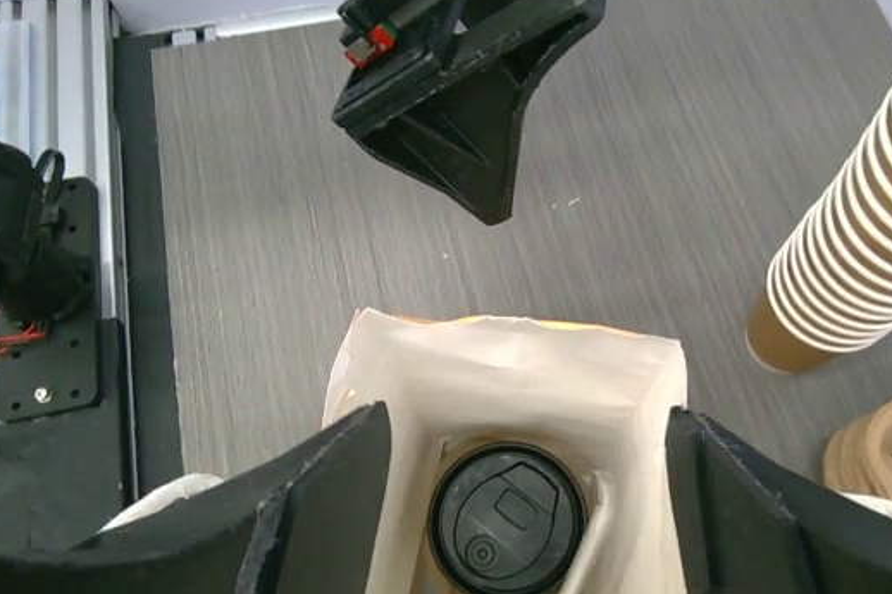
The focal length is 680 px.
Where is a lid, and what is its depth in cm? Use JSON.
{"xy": [508, 510], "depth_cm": 35.3}
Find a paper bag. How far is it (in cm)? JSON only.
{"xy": [588, 391], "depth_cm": 29.0}
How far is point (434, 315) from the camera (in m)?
0.531
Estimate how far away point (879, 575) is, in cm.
6.5
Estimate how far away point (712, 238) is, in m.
0.566
